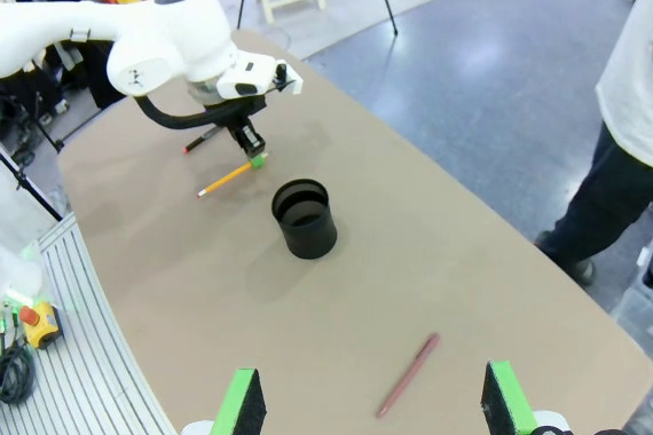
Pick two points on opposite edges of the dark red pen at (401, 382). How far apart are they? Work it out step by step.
True size ≈ 14.2 cm
Endpoints: (377, 418), (437, 333)
Size in pixels = sqrt((437 - 377)^2 + (418 - 333)^2) = 104 px
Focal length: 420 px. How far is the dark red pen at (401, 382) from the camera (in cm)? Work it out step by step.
Depth = focal length * true size / size in pixels = 420 * 14.2 / 104 = 57.3 cm
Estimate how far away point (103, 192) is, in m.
0.736
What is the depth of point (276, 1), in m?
2.450
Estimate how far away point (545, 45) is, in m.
2.341
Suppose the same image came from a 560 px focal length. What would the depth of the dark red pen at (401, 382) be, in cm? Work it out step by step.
Depth = focal length * true size / size in pixels = 560 * 14.2 / 104 = 76.5 cm
